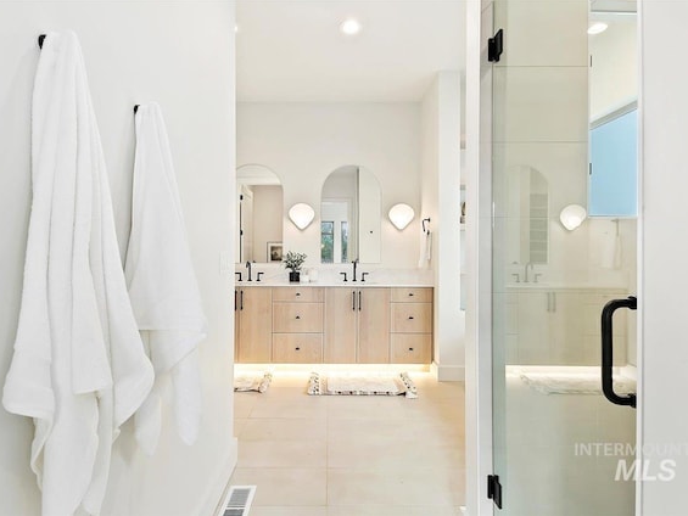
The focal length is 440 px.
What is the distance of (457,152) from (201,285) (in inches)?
121

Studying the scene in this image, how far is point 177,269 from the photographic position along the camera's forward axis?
1.17 m

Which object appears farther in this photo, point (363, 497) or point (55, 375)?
point (363, 497)

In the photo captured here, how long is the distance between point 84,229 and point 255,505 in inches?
68.3

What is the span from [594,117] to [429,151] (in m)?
3.46

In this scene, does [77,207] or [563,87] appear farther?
[563,87]

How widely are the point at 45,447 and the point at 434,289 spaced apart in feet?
12.9

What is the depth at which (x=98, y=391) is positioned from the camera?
0.84 metres

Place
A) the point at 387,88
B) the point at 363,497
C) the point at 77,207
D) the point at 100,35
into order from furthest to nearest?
the point at 387,88, the point at 363,497, the point at 100,35, the point at 77,207

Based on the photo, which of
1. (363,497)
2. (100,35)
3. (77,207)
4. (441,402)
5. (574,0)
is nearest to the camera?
(77,207)

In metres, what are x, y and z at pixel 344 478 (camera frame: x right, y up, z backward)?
(0.00, -1.16, -2.31)

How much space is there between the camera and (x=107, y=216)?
35.8 inches

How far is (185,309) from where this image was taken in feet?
3.84

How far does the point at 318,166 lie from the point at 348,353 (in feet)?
6.86

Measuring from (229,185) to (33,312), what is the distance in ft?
5.41

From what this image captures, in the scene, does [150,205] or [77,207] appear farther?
[150,205]

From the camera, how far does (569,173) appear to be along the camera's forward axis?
1294 mm

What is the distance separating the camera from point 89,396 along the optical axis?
2.76 ft

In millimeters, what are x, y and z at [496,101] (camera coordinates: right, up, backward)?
(578, 595, -1678)

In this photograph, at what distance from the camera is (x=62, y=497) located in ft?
2.57

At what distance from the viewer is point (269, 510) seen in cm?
201

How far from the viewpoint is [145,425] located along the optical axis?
1.14 meters

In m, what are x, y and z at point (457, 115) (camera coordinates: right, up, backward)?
(1.07, 1.36, -4.17)
